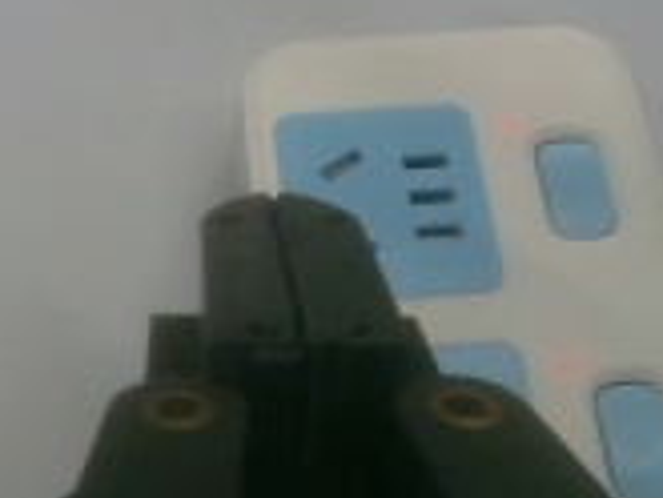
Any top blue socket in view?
Yep
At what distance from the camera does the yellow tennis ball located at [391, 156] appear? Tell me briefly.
This image doesn't seem to have a yellow tennis ball in it.
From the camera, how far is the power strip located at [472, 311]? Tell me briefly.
Close to 14.5 cm.
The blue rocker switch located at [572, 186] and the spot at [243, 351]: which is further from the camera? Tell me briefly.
The blue rocker switch located at [572, 186], it's more distant.
